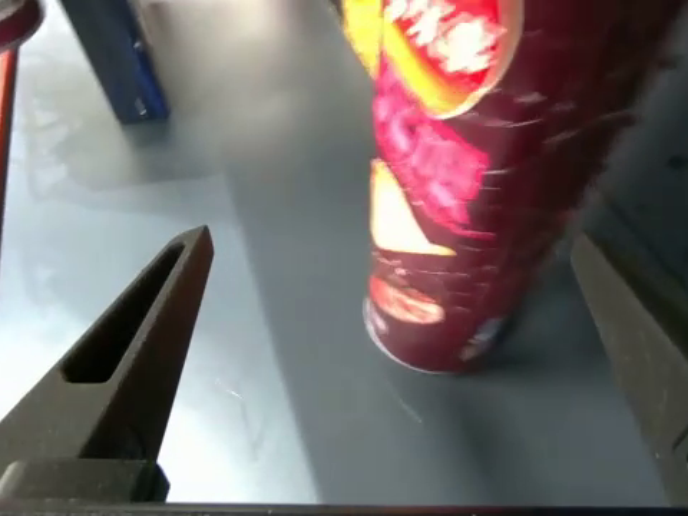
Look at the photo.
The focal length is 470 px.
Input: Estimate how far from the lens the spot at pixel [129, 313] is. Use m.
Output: The depth is 0.09m.
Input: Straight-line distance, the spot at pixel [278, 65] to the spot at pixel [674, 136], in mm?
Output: I'd say 273mm.
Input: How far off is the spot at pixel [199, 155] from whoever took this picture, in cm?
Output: Depth: 30cm.
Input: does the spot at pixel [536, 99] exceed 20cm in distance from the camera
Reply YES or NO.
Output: NO
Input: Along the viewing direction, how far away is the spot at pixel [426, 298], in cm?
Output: Around 17cm.
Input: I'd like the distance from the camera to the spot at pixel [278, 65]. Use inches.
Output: I'd estimate 14in.
